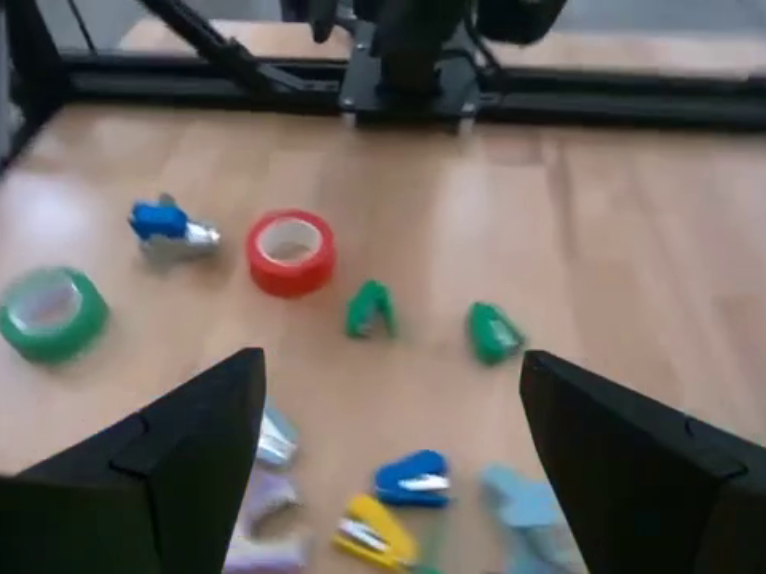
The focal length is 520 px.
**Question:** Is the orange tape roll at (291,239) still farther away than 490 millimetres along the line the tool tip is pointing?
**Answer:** No

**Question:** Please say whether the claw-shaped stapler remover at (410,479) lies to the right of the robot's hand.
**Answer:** Yes

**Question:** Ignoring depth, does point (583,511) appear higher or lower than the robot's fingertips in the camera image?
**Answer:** Lower

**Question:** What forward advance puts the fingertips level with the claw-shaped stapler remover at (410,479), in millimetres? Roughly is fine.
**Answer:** About 116 millimetres

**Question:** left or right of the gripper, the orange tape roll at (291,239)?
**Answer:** Left

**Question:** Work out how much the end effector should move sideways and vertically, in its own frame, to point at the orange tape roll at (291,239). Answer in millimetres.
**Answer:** Left 54 millimetres; down 44 millimetres

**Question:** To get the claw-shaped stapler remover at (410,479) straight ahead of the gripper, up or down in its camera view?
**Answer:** Down

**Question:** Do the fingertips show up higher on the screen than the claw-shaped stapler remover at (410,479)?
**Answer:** Yes

